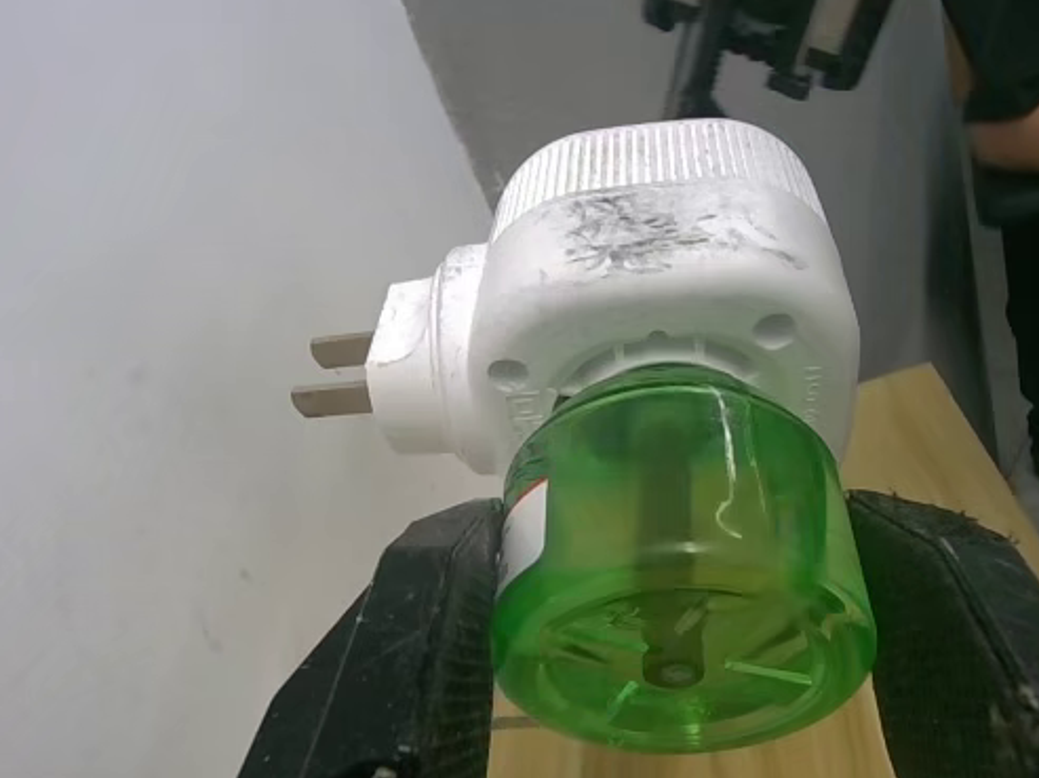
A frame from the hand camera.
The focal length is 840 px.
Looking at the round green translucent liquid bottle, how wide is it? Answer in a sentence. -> To grasp the round green translucent liquid bottle, the gripper must open about 3.5 cm.
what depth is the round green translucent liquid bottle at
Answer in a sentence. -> From where the picture was taken, the round green translucent liquid bottle is about 8.0 cm away.
